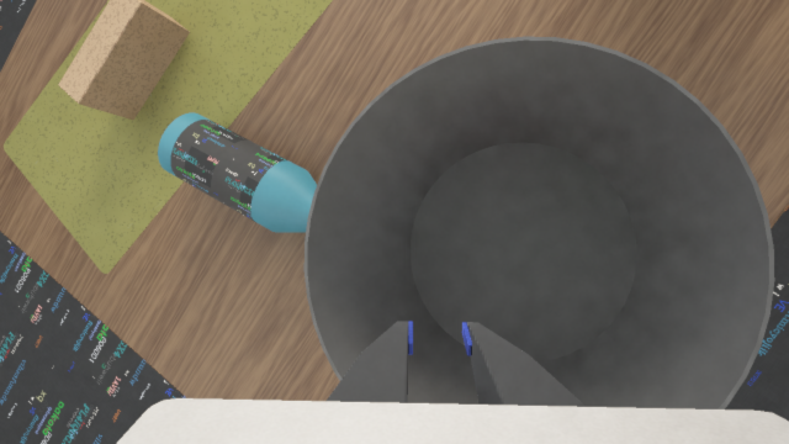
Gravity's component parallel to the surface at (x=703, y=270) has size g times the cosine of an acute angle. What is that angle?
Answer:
8 deg
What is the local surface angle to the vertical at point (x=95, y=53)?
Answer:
90 deg
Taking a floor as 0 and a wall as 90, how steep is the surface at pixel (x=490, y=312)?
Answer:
0 deg
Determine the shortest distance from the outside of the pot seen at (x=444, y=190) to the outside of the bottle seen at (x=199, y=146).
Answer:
4.4 centimetres
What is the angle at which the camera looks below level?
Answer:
75 deg
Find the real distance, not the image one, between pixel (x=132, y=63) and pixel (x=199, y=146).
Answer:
12.6 centimetres
